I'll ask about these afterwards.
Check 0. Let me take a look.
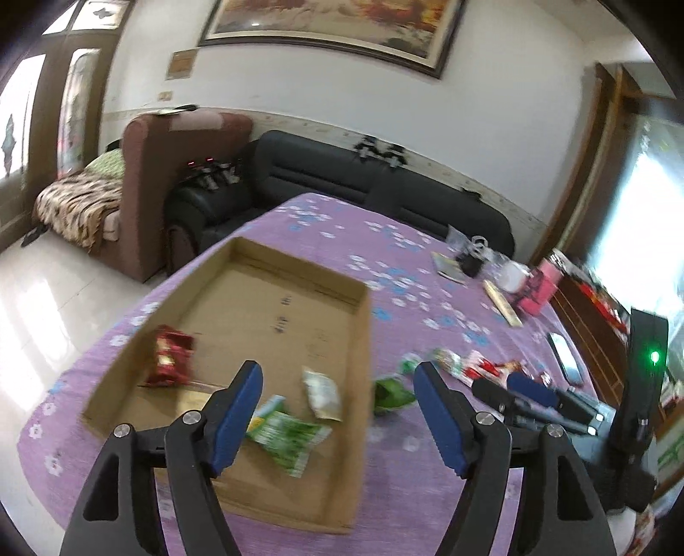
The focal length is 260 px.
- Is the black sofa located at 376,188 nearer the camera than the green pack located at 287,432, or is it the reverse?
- the green pack
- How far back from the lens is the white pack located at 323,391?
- 21.8 centimetres
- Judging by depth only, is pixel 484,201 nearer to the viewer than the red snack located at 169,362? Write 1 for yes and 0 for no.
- 0
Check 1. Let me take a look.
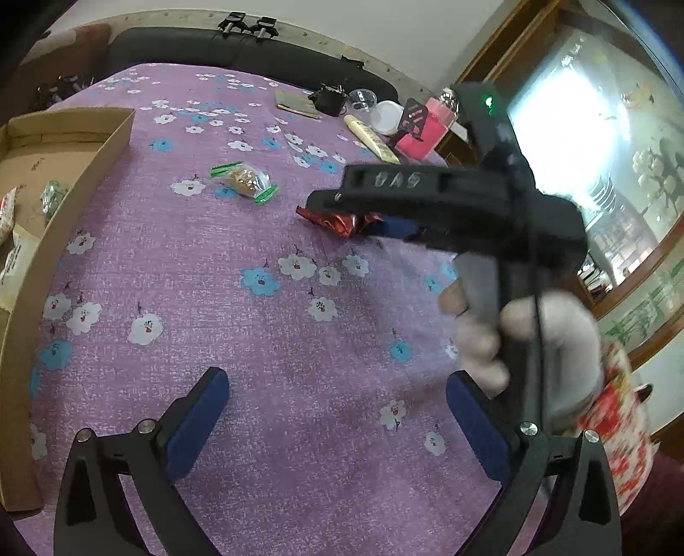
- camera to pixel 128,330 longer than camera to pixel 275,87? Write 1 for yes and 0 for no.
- 0
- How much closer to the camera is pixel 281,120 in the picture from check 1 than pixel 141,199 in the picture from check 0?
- 59.0 centimetres
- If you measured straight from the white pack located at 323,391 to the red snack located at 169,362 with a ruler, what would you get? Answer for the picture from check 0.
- 13.4 centimetres
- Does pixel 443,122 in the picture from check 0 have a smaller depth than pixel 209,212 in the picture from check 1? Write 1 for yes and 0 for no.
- 0
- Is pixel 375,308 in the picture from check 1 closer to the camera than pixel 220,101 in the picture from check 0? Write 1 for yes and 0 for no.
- 1
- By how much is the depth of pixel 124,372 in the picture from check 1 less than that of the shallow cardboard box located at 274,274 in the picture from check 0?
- 27.0 centimetres
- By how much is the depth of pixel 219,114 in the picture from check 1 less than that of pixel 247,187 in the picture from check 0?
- 114.7 centimetres
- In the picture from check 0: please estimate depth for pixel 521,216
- 153.5 centimetres
